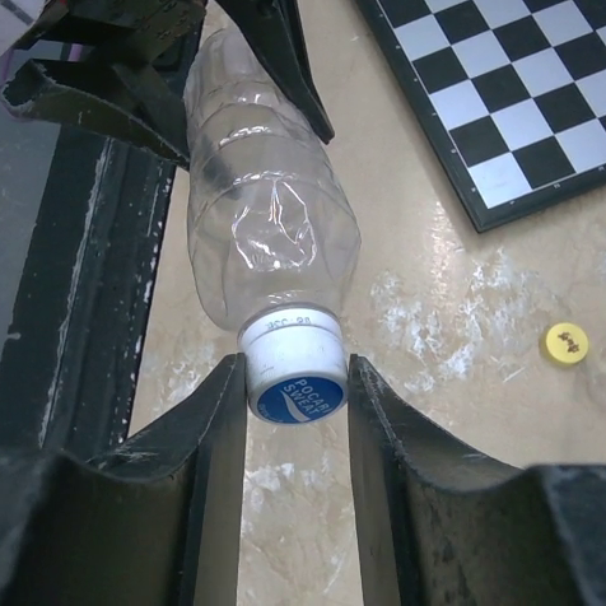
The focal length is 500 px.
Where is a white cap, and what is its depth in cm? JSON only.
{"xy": [292, 348], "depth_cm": 13.4}
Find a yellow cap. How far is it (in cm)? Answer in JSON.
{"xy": [564, 344], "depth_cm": 34.6}
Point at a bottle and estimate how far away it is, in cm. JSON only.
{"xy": [273, 231], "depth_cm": 15.0}
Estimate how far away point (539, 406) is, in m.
0.35
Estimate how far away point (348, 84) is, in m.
0.43
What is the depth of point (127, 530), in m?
0.04
